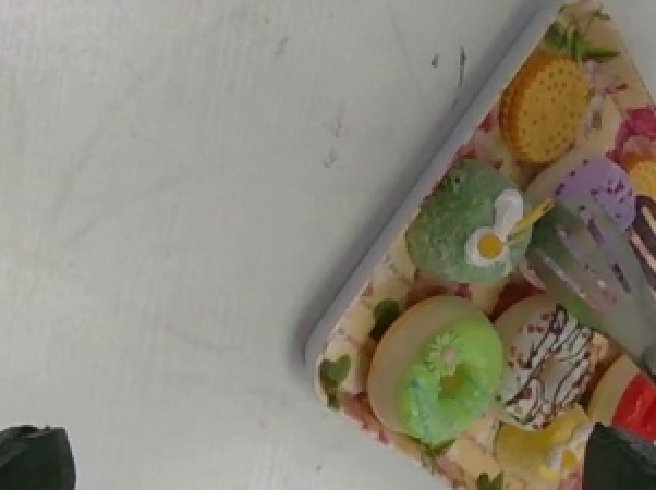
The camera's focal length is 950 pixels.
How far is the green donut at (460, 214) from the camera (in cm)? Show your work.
True size ≈ 5.1 cm
Edge pixels: (437, 277), (509, 181)
Size in pixels = sqrt((509 - 437)^2 + (277 - 181)^2) = 120 px
Distance from the camera = focal length * true size / size in pixels = 950 * 5.1 / 120 = 40.4 cm
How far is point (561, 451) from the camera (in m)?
0.519
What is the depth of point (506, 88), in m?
0.413
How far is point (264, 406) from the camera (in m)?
0.410
